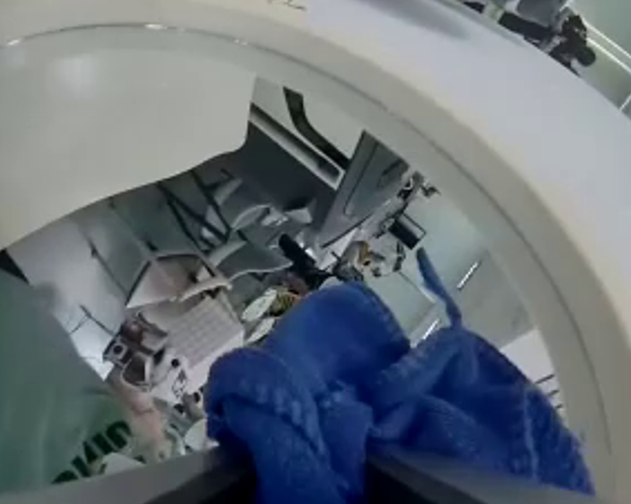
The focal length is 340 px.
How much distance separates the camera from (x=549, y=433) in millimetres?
84

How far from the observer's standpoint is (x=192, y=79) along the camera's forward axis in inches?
25.27

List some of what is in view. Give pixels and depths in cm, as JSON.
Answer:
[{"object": "blue cloth", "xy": [366, 409], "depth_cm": 9.4}]

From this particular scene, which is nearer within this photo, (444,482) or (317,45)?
(444,482)

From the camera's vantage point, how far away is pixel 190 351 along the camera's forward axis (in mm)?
2577

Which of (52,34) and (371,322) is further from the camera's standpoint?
(52,34)

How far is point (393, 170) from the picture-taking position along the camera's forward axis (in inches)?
41.07

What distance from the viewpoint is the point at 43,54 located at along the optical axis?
0.259 meters

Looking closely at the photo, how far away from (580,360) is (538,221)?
0.100 meters

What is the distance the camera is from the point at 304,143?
0.983 meters

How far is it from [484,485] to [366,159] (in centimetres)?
91.5

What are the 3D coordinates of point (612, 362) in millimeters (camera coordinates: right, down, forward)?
(172, 61, 150)

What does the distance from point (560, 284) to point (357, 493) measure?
194mm

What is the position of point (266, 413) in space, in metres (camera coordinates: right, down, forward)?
(-0.014, 0.047, 0.090)

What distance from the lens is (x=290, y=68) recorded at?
1.063 ft

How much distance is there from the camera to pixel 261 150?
1.128m

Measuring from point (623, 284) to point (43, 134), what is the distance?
77.4 centimetres

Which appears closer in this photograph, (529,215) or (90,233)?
(529,215)
